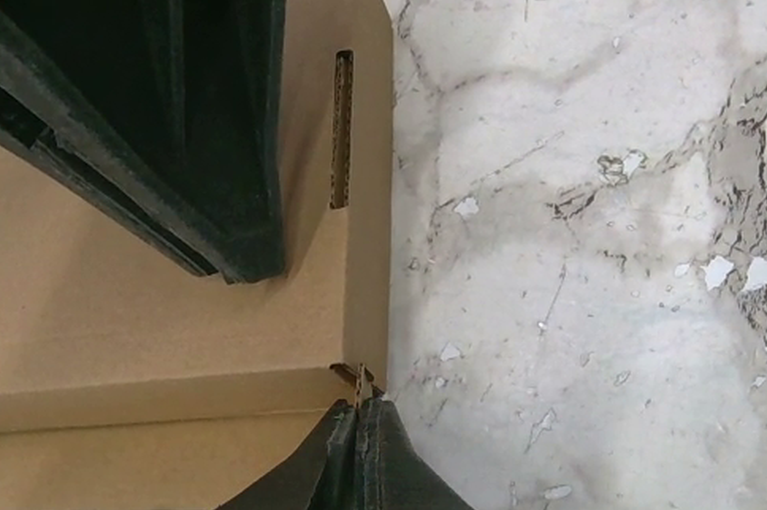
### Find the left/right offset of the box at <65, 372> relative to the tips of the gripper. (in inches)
Left: 3.0 in

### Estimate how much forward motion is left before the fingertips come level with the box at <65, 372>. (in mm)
15 mm

